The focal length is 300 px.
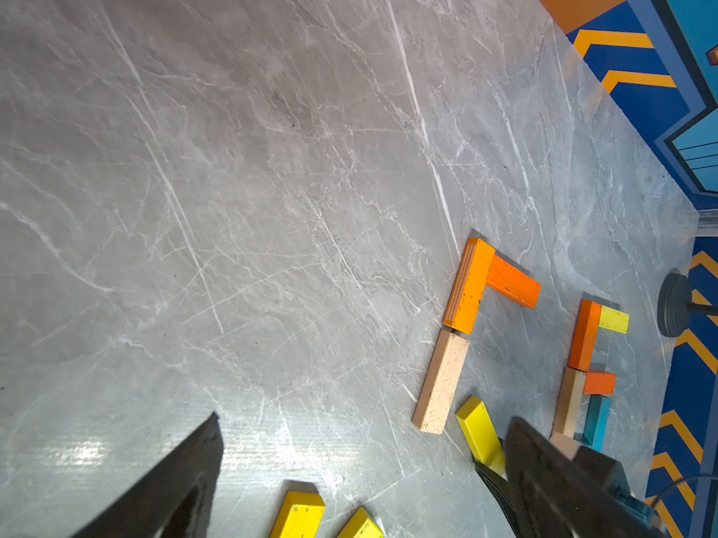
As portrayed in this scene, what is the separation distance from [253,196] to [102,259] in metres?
0.091

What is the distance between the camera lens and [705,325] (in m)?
0.610

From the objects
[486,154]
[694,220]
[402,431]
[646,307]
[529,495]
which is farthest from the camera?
[694,220]

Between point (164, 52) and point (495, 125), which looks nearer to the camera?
point (164, 52)

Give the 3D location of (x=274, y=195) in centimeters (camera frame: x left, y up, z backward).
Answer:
(6.0, 4.9, -21.5)

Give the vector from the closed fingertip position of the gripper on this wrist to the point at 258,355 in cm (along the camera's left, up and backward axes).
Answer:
(7.4, -0.9, -12.3)

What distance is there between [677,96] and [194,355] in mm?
652

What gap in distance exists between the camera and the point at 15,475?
0.166 meters

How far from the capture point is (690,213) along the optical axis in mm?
588

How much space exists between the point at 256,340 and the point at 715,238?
37.22 inches

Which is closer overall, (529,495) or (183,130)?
(529,495)

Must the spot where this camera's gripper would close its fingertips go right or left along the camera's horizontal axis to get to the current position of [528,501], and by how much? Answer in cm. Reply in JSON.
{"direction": "right", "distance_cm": 4.6}

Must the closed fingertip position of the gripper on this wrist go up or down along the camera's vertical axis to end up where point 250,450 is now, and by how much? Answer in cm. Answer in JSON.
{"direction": "down", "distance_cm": 7.3}

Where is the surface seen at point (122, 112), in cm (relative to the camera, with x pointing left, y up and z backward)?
(13.4, 8.4, -17.4)

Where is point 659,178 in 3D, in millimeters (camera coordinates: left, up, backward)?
(-525, 148, -510)

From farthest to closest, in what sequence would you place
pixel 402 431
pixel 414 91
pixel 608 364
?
pixel 608 364 > pixel 402 431 > pixel 414 91

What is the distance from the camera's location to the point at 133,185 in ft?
0.585

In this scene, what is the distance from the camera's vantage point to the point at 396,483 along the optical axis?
28.5cm

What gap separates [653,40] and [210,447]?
56.6 centimetres

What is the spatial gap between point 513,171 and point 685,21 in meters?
0.247

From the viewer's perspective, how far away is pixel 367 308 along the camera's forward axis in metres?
0.258

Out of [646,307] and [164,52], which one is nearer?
[164,52]

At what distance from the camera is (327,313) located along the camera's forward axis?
0.240 metres

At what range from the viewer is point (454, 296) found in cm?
29.4

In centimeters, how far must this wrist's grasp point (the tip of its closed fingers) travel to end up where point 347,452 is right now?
18.9

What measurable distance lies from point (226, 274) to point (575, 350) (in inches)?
17.61

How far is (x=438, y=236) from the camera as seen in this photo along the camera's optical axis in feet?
0.946
